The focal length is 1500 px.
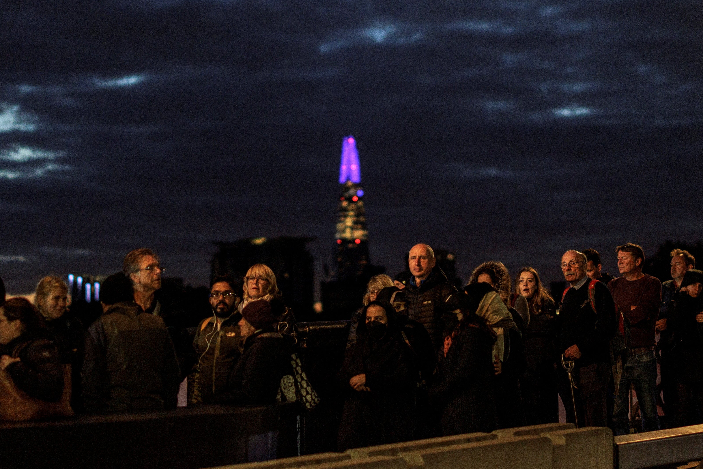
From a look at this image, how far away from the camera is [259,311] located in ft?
32.0

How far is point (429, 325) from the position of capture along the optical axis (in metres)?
10.9

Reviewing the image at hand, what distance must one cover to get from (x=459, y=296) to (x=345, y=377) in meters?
1.00

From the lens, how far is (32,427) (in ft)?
23.4

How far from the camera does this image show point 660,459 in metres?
8.66

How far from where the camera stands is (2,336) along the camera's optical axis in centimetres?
816

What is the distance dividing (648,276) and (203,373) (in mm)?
4533

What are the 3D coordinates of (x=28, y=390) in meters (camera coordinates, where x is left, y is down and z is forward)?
(1.70, 0.82, 7.94)

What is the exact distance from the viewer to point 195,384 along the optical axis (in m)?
9.95

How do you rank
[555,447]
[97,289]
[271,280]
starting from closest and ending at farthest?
[555,447] → [271,280] → [97,289]

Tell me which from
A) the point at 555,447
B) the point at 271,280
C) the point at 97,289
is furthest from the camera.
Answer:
the point at 97,289

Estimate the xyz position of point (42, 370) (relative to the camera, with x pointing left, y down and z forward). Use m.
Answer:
(1.63, 0.71, 7.95)

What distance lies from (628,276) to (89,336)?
5356 millimetres

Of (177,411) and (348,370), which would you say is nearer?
(177,411)

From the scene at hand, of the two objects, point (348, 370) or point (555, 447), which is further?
point (348, 370)

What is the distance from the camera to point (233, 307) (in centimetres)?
1012

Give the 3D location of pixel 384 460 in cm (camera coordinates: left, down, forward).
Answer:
(-15, 103, 694)

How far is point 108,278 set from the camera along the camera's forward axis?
10120 millimetres

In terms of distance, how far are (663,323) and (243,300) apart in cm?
445

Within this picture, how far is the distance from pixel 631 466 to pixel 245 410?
86.5 inches

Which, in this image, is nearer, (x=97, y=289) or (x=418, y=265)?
(x=418, y=265)

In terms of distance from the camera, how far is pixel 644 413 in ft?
41.7

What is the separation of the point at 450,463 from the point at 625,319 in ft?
19.0
